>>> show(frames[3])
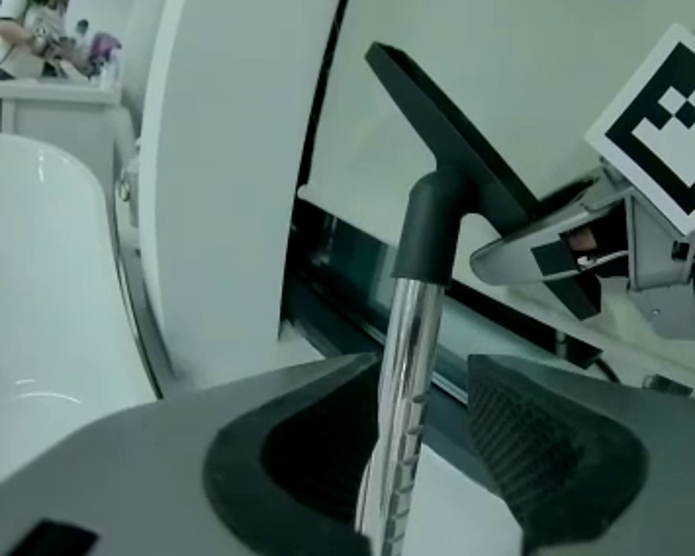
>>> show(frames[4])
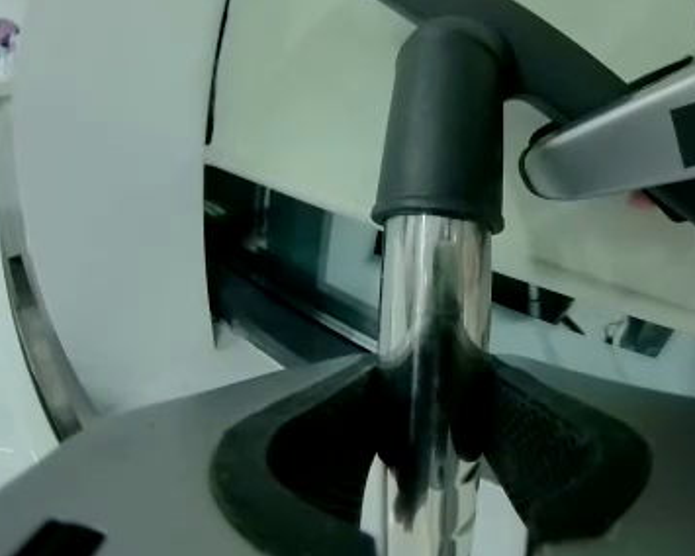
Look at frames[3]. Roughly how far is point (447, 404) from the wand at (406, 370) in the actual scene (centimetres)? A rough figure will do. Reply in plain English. The distance from point (447, 404) to the wand at (406, 370) is 36 cm.
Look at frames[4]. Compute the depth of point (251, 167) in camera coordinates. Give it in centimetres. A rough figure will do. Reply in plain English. From where the picture was taken, point (251, 167) is about 30 cm away.
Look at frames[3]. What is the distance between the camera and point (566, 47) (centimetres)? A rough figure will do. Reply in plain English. Point (566, 47) appears at a camera distance of 14 cm.
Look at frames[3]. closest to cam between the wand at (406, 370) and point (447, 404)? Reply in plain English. Depth-wise, of the wand at (406, 370) and point (447, 404), the nearer is the wand at (406, 370).
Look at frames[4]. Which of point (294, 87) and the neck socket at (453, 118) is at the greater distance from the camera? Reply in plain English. Between point (294, 87) and the neck socket at (453, 118), the object deeper in the scene is point (294, 87).
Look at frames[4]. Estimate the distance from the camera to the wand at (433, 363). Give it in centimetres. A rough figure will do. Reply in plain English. The wand at (433, 363) sits 8 cm from the camera.
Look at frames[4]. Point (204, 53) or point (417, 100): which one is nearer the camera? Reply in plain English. Comparing point (204, 53) with point (417, 100), the nearer to the camera is point (417, 100).
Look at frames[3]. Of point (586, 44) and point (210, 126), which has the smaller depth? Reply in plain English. Comparing point (586, 44) and point (210, 126), the smaller distance from the camera belongs to point (586, 44).
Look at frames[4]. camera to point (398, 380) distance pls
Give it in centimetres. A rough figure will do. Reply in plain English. In camera coordinates, point (398, 380) has a depth of 9 cm.
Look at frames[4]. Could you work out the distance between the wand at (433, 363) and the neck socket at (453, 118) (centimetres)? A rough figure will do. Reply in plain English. The estimated distance from the neck socket at (453, 118) to the wand at (433, 363) is 7 cm.
